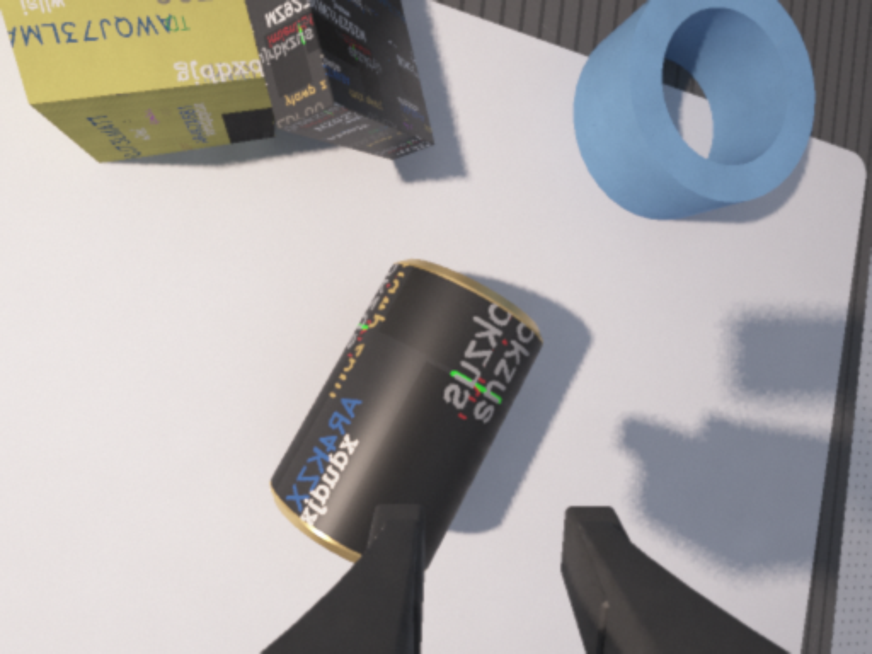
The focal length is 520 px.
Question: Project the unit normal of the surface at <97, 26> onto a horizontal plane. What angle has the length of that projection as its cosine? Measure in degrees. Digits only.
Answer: 90

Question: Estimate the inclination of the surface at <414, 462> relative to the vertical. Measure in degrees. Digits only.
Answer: 90

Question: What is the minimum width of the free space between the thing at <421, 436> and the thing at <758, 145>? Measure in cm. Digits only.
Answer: 10

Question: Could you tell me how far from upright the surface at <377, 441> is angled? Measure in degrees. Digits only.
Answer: 66

